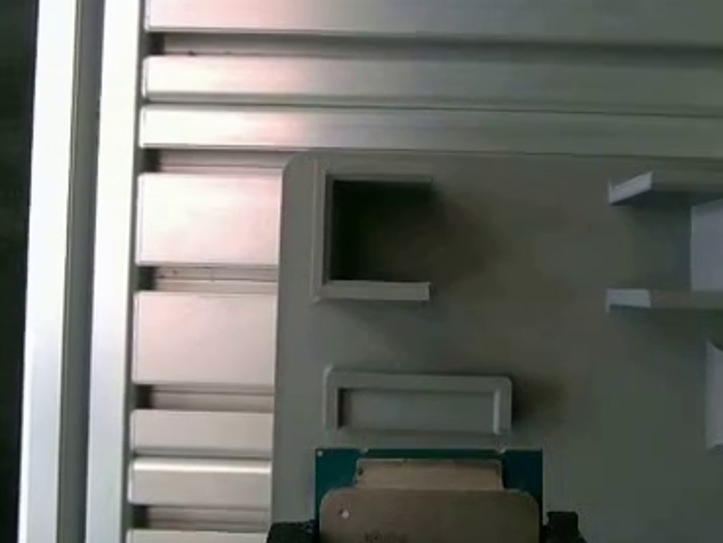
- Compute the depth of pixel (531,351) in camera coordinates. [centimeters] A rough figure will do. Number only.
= 25
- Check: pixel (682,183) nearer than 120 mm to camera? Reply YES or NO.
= NO.
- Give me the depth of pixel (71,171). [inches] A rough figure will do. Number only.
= 10
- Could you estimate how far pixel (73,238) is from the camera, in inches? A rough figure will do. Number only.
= 10
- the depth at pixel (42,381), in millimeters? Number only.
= 265
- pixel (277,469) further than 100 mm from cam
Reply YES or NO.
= YES.
